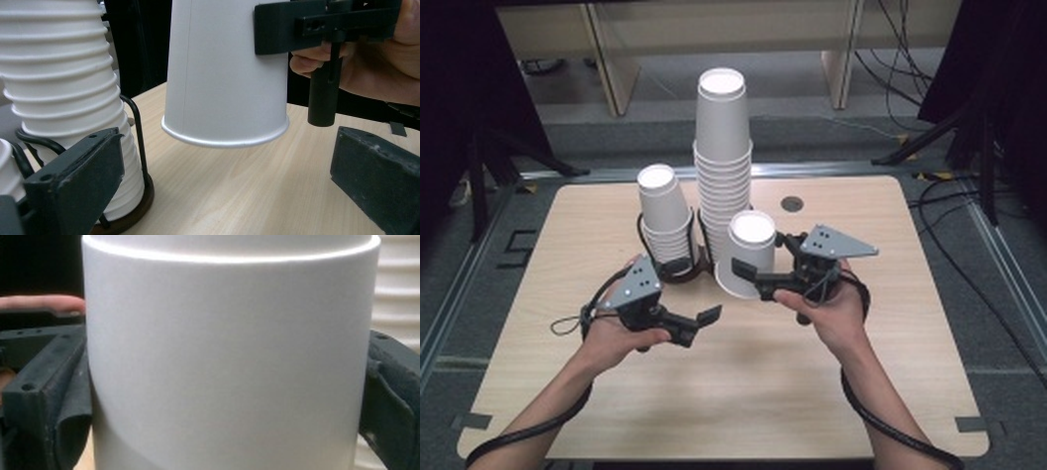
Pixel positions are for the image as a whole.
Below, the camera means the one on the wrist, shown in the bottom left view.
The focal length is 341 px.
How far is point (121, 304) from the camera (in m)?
0.060
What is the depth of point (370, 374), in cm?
8.0
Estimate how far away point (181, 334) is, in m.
0.056
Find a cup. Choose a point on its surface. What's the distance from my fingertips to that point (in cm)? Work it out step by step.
Where the fingertips would meet: pixel (213, 342), depth ≈ 11.2 cm
Cup: pixel (232, 352), depth ≈ 5.6 cm
Ahead = object depth - fingertip depth = 5.6 - 11.2 = -5.6 cm
Right of the fingertips ≈ -0.1 cm
Down from the fingertips ≈ -0.2 cm
Straight-line distance = √(ahead² + right² + down²) = √((-5.6)² + (-0.1)² + (-0.2)²) = 5.6 cm
